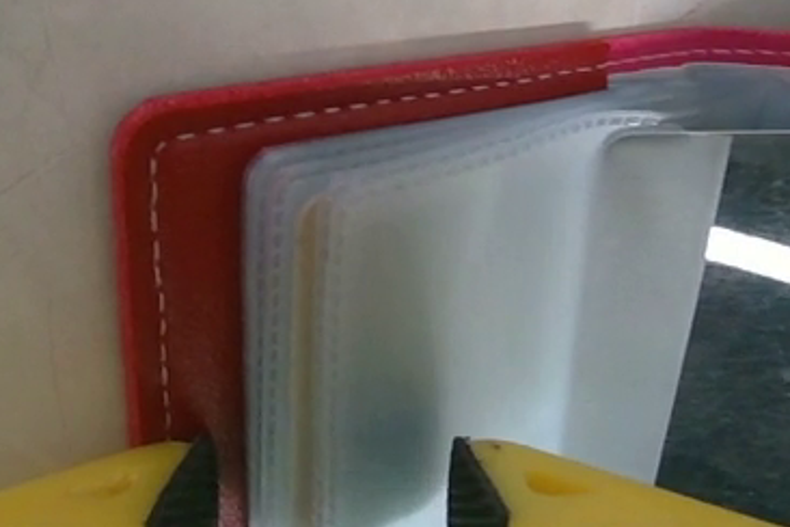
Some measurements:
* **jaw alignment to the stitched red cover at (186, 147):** left: 1.3 centimetres, up: 4.0 centimetres
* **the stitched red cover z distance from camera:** 7.7 centimetres
